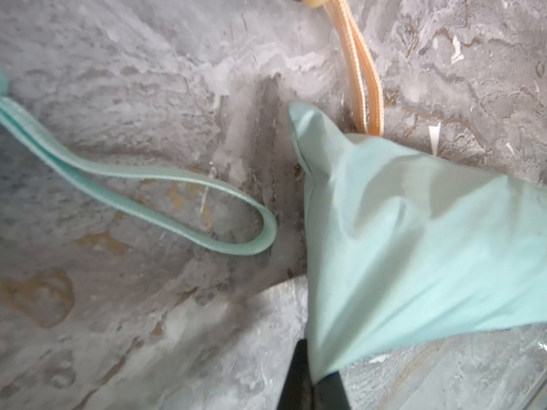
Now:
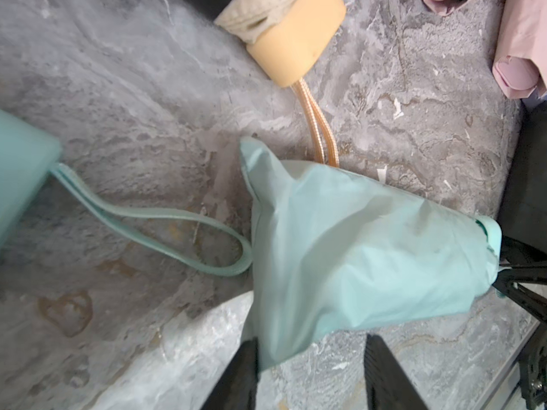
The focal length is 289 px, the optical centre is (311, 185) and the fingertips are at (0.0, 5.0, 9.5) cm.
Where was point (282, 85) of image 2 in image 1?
[313, 5]
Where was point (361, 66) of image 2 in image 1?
out of view
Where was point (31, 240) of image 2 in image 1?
out of view
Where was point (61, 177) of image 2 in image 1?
[2, 116]
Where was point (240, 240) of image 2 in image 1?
[261, 211]
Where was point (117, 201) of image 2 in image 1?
[99, 157]
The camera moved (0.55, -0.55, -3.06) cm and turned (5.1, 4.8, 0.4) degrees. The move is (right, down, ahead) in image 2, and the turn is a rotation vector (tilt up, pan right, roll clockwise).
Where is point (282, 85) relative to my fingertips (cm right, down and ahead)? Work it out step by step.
Match in image 1: (313, 5)
Lens distortion: small
Corrected for the turn = (313, 5) rotated by (-5.1, -4.8, -0.4) degrees = (288, 39)
Parallax in y = 39 - 85 = -46 px
Pixels from centre = 39 - 185 = -146 px
Depth = (focal length * move down - pixels from centre * move ahead) / parallax = (289 * (-0.55) - (-146) * (-3.06)) / (-46) = (-158.95 - 446.76) / (-46) = -605.71 / (-46) = 13.2 cm
Right of the camera: about -1.3 cm
Down from the camera: about -4.3 cm
Offset = (right, down, depth) - fingertips = (-1.3, -4.3, 13.2) - (0.0, 5.0, 9.5) = (-1.3, -9.3, 3.7) cm
Between the fingers? no
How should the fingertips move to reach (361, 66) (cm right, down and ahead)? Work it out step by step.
Match in image 1: out of view, so can't triangulate
Estimated depth: about 18.0 cm
Right of the camera: about 3.1 cm
Down from the camera: about -7.0 cm
Offset = (right, down, depth) - fingertips = (3.1, -7.0, 18.0) - (0.0, 5.0, 9.5) = (3.1, -12.0, 8.5) cm
Between the fingers? no
